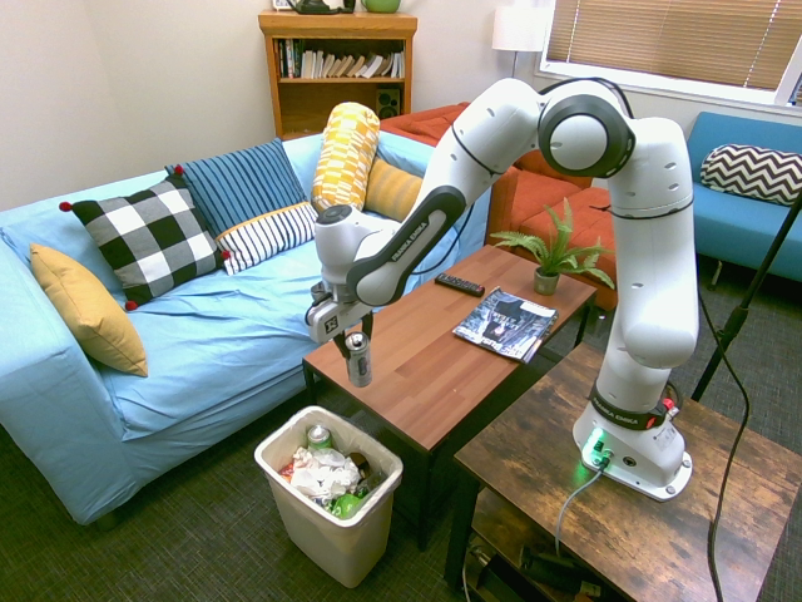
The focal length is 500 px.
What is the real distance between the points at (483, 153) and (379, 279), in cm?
25.3
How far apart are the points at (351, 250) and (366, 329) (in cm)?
24.4
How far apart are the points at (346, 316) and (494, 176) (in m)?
0.413
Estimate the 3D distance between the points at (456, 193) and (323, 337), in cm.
40.6
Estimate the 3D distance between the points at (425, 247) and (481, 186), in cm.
12.8
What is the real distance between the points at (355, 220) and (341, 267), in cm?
9.3
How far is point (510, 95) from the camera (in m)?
0.692
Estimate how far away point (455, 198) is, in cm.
75.0
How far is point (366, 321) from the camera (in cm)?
107.6
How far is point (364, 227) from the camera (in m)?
0.884
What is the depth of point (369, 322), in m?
1.084
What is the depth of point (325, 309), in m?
0.960
